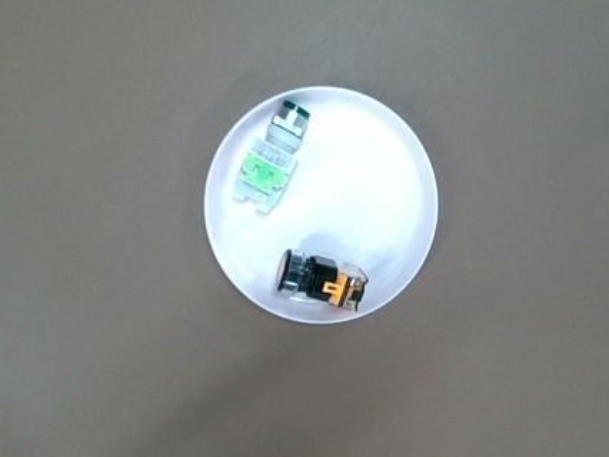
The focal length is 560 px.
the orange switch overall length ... 7 centimeters
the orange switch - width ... 3 centimeters
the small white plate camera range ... 45 centimeters
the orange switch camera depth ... 43 centimeters
